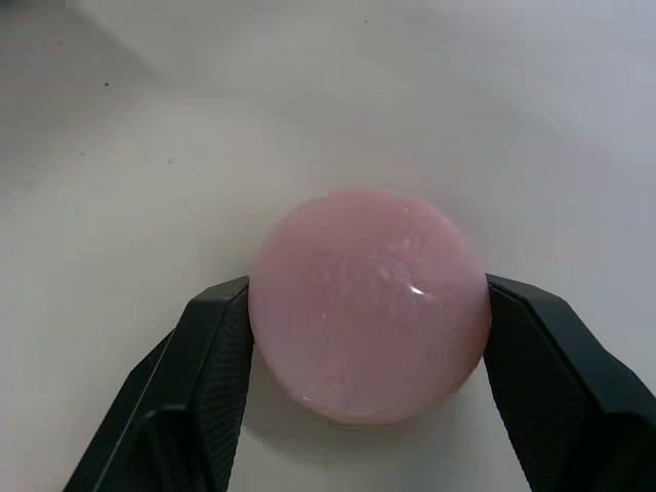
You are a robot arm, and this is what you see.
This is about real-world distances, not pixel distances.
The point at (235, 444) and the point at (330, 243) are 0.045m apart.
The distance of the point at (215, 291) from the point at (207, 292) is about 0.002m.
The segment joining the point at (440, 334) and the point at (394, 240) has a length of 0.022m.
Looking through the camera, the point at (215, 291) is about 0.089m away.
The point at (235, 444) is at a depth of 0.080m.
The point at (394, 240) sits 0.090m from the camera.
